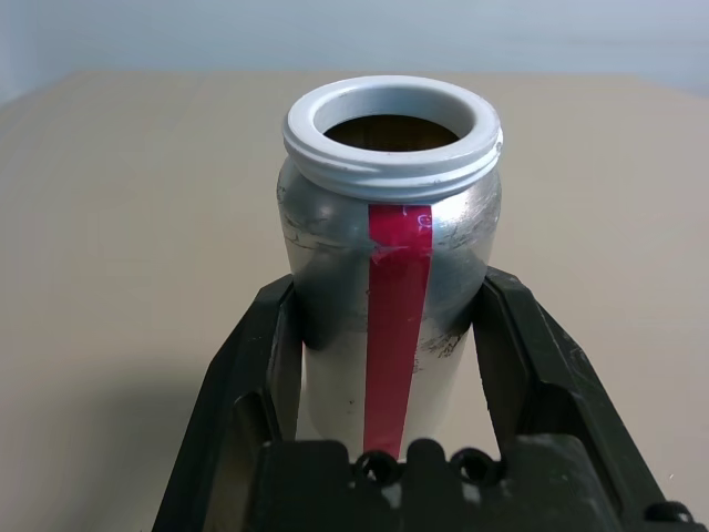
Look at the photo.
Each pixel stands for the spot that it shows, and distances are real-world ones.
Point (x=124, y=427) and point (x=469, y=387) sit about 0.146 m from each other.
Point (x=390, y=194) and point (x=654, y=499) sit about 0.059 m from each other.
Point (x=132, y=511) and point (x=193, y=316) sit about 0.103 m from each other.
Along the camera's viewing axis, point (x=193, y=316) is 0.233 m out.
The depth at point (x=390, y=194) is 0.077 m.
